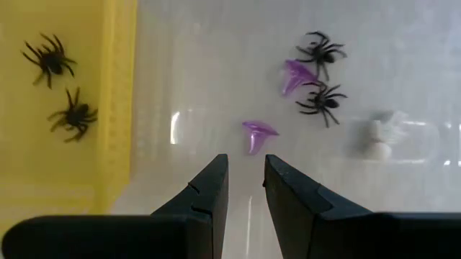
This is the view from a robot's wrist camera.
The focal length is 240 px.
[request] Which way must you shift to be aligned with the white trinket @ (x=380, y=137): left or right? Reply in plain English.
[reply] Compared with the jaws, the white trinket @ (x=380, y=137) is off to the right.
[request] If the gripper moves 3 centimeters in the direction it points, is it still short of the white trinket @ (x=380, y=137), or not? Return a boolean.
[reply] true
